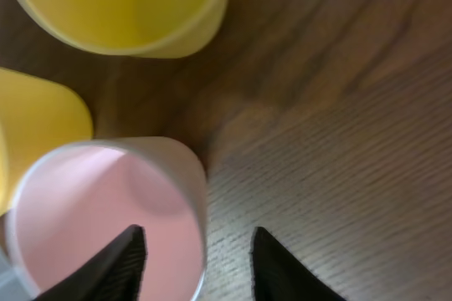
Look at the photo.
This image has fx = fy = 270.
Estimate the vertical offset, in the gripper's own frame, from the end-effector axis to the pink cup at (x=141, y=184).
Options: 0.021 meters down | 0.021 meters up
0.021 meters down

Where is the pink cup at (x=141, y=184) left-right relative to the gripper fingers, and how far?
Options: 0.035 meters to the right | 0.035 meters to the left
0.035 meters to the left

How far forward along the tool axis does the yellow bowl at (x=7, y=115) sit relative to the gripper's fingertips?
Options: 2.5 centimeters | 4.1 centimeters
2.5 centimeters

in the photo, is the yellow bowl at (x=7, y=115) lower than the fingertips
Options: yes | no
no

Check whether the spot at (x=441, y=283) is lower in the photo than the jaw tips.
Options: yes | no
yes

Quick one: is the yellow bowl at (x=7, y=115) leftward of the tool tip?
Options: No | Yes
Yes

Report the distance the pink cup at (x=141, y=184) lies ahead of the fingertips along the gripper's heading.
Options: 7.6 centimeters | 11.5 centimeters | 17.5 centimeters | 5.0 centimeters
7.6 centimeters

